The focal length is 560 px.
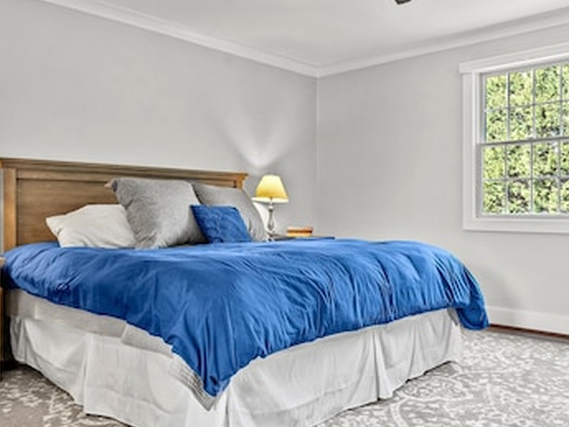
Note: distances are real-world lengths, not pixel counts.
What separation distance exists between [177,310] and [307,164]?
3.90 meters

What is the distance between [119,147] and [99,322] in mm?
1966

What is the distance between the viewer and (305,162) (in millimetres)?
5910

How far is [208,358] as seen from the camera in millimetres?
2063

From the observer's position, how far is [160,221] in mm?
3600

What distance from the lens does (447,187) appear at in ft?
16.2

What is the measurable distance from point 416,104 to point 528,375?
8.99 feet

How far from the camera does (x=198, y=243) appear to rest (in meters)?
3.75

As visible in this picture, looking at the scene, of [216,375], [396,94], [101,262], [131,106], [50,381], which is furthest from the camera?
[396,94]

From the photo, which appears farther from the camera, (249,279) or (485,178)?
(485,178)

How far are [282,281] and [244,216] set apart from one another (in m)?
1.73

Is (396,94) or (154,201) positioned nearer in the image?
(154,201)

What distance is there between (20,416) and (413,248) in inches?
86.0

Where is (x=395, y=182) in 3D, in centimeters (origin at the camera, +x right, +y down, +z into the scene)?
(107, -31, 534)

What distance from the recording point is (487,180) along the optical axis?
4761mm

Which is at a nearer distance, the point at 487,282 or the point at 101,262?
the point at 101,262

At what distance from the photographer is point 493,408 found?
2.72 m

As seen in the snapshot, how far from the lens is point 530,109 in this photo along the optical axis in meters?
4.49

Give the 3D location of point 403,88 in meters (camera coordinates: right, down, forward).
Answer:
(1.14, -1.20, 5.24)

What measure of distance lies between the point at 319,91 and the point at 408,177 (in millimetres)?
1477

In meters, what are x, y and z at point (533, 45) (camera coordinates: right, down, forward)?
(2.00, -1.35, 4.34)

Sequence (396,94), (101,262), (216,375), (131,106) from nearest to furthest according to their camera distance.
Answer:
(216,375) < (101,262) < (131,106) < (396,94)

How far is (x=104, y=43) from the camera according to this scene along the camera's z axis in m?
4.26
